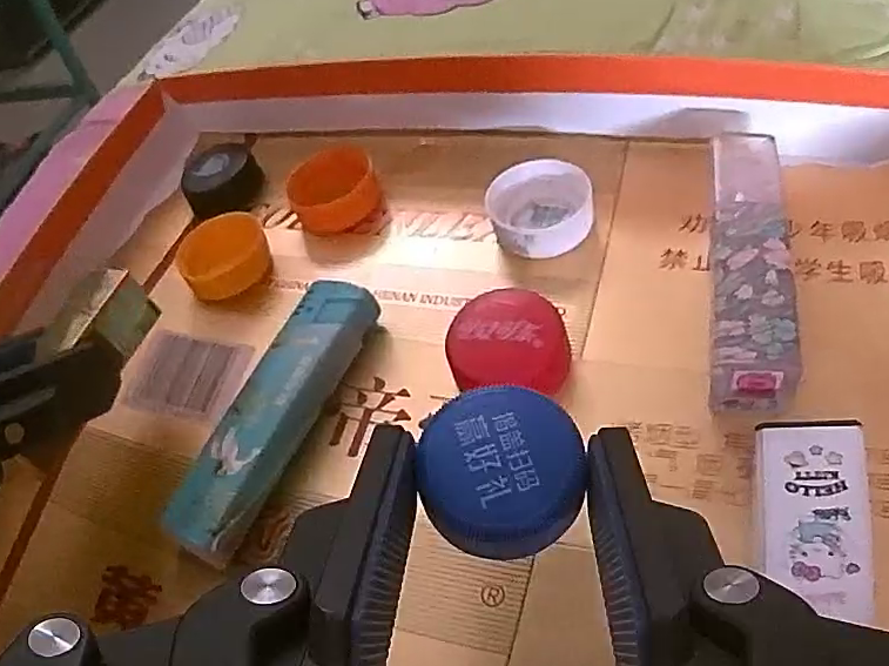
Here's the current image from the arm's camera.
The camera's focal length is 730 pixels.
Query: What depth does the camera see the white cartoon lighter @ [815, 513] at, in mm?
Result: It's 131 millimeters away.
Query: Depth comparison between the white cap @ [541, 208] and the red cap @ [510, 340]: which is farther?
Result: The white cap is further.
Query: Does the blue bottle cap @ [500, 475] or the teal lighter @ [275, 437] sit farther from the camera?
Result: Probably the teal lighter.
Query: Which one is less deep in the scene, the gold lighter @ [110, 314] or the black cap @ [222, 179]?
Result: The gold lighter is closer to the camera.
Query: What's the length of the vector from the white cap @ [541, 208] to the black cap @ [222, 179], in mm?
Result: Best guess: 117 millimeters.
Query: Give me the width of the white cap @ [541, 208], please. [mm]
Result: Close to 31 millimeters.
